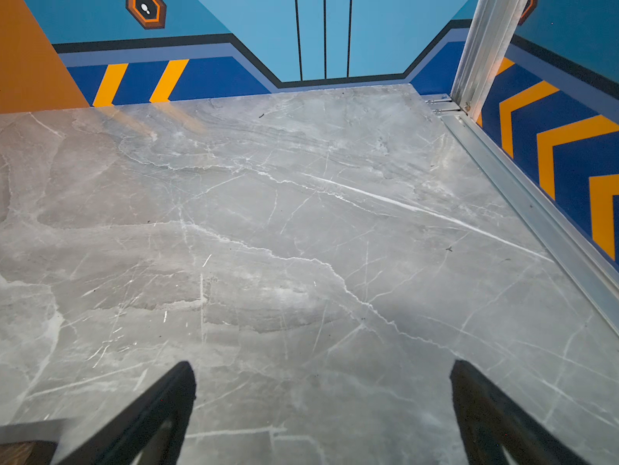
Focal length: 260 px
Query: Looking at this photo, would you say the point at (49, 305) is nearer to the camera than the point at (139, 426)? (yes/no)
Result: no
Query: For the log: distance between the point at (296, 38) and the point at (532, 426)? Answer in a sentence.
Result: The distance is about 431 millimeters.
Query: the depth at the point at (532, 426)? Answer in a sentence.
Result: The point at (532, 426) sits about 62 millimeters away.
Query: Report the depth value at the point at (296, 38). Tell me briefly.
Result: Maybe 362 millimeters.
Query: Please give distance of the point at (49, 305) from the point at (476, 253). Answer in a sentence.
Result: I'd say 330 millimeters.
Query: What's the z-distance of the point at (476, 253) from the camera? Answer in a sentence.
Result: I'd say 206 millimeters.
